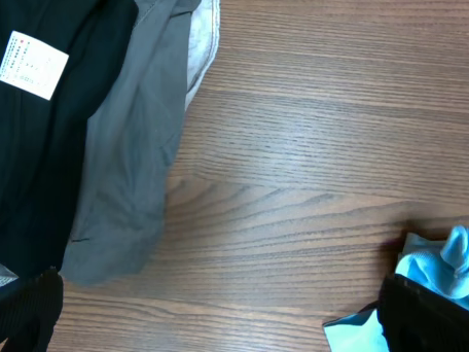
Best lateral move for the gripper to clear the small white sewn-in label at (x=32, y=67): right.
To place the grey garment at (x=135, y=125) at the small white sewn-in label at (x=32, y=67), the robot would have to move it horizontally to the left in the image.
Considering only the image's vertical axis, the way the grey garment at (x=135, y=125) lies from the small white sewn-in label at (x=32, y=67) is down.
